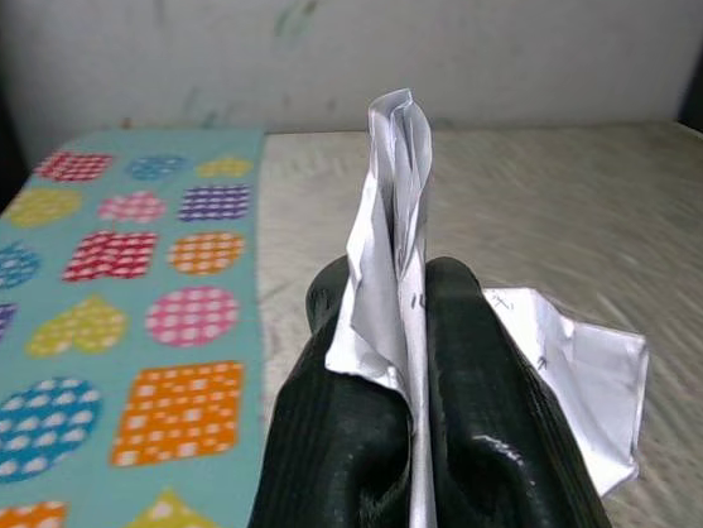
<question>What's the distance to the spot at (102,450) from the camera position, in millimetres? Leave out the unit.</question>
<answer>560</answer>
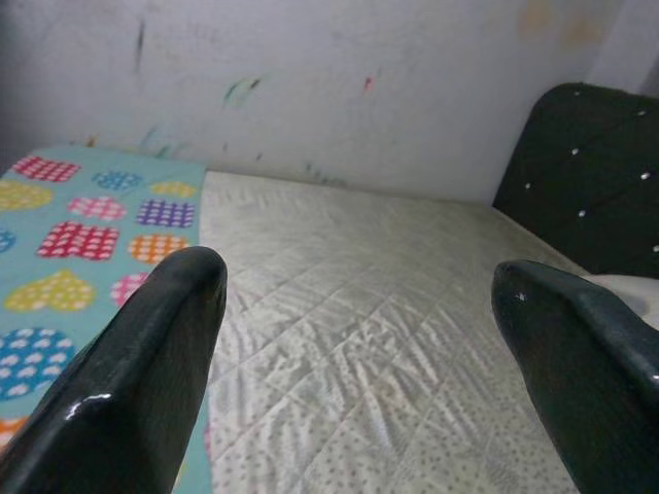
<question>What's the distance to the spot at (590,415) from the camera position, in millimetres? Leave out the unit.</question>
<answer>69</answer>
